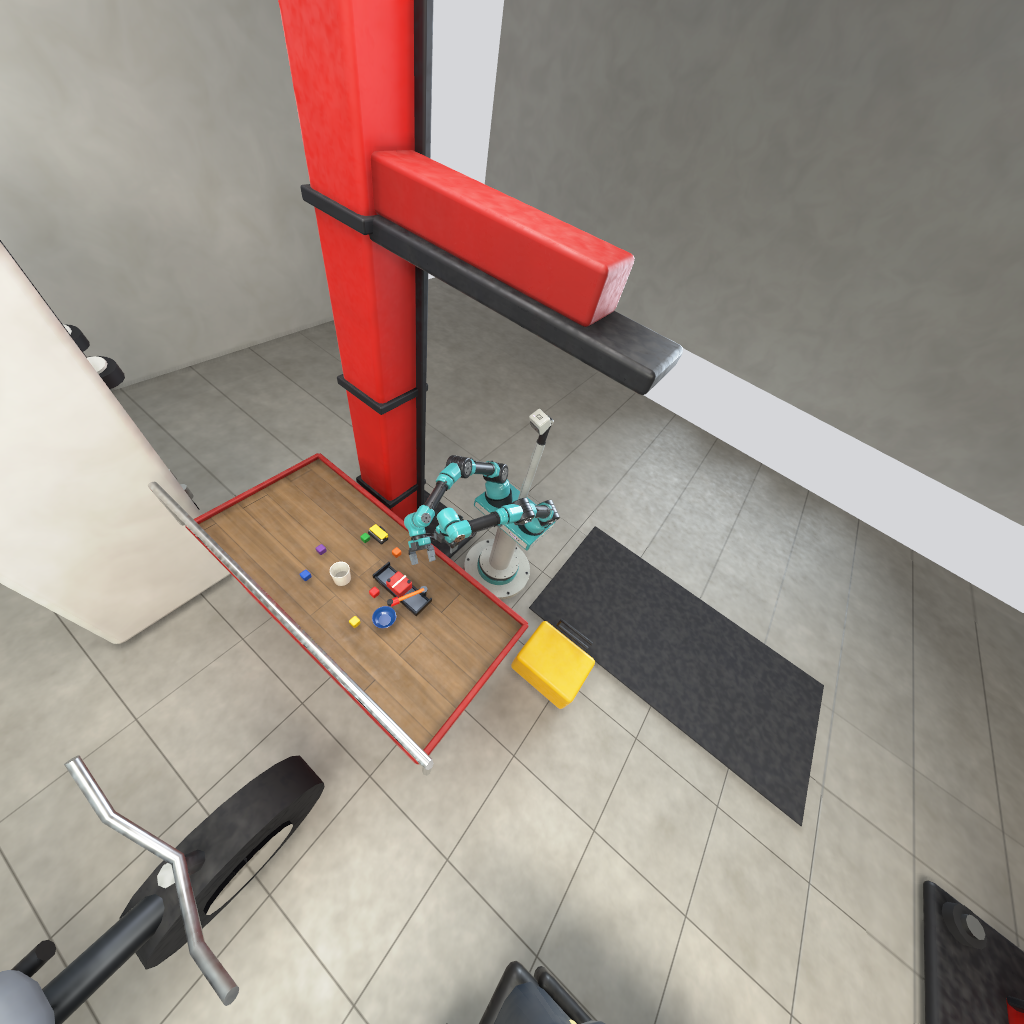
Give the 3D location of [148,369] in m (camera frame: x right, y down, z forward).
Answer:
(-3.442, -1.349, 3.644)

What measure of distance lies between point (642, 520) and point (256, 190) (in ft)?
15.481

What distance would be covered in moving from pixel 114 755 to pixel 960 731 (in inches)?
229.37

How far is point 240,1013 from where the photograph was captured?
1642 mm

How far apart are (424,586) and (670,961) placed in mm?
2315

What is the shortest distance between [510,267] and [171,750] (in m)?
2.921

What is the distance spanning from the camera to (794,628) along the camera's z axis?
11.088 feet

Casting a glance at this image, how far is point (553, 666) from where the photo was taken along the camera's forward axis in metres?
2.529

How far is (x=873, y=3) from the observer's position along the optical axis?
11.864 feet

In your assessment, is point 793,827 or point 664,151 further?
point 664,151

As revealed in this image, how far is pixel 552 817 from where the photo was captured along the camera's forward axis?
7.383 feet

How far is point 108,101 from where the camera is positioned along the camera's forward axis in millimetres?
2602

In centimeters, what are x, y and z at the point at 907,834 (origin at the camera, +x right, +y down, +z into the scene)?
(262.8, 214.3, 255.8)

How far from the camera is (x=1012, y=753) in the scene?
305.7 centimetres

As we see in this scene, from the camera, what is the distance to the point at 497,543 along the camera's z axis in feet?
9.076

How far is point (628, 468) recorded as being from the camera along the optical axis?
13.908 feet

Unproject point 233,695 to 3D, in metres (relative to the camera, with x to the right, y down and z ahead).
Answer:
(-1.672, 1.102, 2.311)

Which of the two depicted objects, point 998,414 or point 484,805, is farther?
point 998,414

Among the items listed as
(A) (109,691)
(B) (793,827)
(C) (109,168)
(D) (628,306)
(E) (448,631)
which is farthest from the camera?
(D) (628,306)

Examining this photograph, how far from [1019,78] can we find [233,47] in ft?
21.706

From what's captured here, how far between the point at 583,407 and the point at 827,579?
3.125 meters

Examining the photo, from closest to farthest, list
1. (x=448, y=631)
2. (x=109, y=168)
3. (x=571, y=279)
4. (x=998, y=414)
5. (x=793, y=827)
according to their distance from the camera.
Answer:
(x=571, y=279) < (x=448, y=631) < (x=793, y=827) < (x=109, y=168) < (x=998, y=414)

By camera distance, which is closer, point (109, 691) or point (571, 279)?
point (571, 279)
